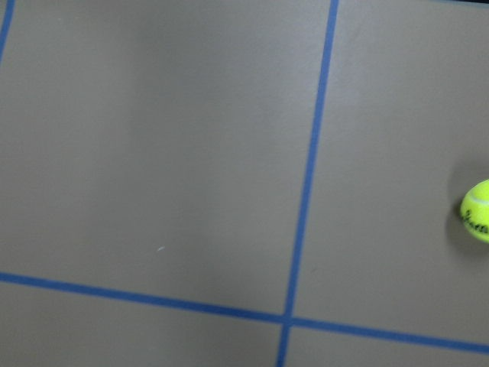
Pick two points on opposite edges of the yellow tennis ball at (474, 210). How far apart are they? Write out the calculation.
Real span ≈ 5.4 cm
Edge pixels: (474, 186), (474, 236)
Apparent span = 236 − 186 = 50 px
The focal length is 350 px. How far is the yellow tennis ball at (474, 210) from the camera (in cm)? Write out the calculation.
Depth = focal length × real span / apparent span = 350 × 5.4 / 50 = 37.8 cm
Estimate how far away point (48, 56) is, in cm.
43.2
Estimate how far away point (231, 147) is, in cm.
41.8
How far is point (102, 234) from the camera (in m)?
0.41
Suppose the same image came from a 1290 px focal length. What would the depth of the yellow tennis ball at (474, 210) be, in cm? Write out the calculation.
Depth = focal length × real span / apparent span = 1290 × 5.4 / 50 = 139.3 cm
